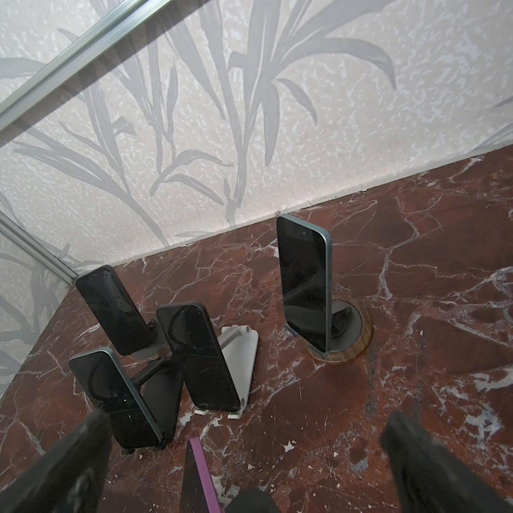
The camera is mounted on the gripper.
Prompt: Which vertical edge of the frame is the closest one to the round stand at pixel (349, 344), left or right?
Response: right

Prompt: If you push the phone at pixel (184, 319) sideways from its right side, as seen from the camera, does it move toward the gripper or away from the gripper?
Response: away from the gripper

